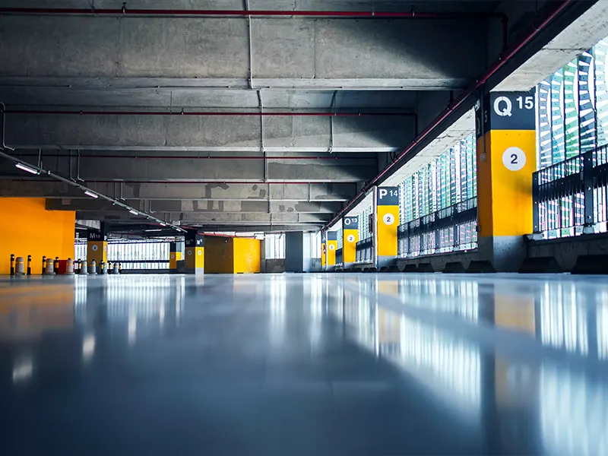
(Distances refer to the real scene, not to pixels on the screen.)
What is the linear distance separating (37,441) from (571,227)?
8.74 m

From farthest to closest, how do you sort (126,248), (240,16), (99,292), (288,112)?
(126,248) > (288,112) > (240,16) > (99,292)

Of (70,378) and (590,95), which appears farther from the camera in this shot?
(590,95)

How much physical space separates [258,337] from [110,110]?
10.8 metres

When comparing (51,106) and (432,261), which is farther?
(432,261)

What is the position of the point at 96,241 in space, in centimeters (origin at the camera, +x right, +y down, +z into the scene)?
(-1337, 86, 3178)

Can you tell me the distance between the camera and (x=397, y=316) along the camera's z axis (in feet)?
5.39

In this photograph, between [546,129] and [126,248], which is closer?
[546,129]

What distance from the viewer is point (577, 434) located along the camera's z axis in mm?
479

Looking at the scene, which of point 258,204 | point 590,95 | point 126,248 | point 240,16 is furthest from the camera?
point 126,248

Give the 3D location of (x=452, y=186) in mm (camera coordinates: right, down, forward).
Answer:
(4765, -1328, 15789)

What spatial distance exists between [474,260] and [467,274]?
1.68 m

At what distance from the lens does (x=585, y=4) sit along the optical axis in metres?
5.36

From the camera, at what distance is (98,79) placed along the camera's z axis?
24.7ft

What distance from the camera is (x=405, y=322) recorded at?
145 centimetres

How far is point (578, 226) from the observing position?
780 centimetres

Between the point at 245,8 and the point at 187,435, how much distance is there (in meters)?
7.50

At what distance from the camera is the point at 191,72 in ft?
24.8

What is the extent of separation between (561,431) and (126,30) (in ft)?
26.7

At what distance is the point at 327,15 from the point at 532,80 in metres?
3.33

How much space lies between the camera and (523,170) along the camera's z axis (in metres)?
8.38

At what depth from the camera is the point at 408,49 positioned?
7633 millimetres

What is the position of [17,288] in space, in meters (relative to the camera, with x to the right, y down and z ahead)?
(-2.93, 0.62, 5.05)
